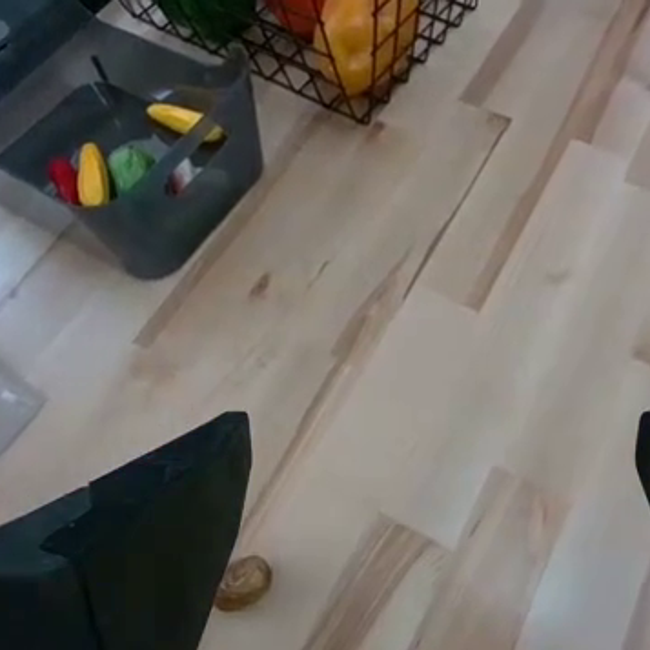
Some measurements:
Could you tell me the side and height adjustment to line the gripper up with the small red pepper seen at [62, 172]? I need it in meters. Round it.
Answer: 0.23 meters left and 0.02 meters up
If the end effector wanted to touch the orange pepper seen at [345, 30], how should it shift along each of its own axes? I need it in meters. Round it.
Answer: 0.04 meters left, 0.11 meters up and 0.33 meters forward
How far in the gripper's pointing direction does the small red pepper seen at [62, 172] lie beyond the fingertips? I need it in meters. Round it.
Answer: 0.31 meters
